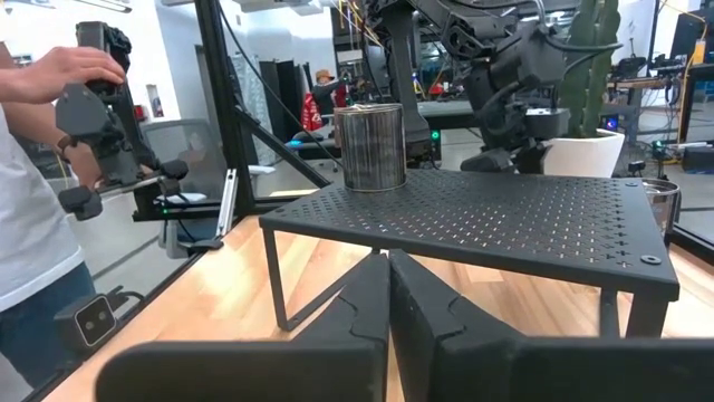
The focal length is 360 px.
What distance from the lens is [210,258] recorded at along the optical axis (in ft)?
2.025

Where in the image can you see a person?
(22,203)

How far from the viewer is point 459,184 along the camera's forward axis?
402 mm

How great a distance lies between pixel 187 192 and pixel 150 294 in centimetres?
42.9

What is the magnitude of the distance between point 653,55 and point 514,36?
15.378 feet

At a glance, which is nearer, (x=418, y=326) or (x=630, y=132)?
(x=418, y=326)

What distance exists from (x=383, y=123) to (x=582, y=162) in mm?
373

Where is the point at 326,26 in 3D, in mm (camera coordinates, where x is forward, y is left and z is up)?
(4423, 343, 2169)

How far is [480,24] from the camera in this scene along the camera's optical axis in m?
0.491

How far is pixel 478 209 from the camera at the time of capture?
32.4cm

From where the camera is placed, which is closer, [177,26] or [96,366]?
[96,366]

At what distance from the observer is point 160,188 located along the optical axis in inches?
33.49

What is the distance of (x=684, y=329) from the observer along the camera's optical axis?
0.347 meters

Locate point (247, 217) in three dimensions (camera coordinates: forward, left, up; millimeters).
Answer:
(809, 239, -30)

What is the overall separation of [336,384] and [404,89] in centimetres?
71.6

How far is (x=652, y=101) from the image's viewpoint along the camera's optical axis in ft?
13.406

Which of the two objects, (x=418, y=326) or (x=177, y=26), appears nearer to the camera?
(x=418, y=326)

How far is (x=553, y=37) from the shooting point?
444mm
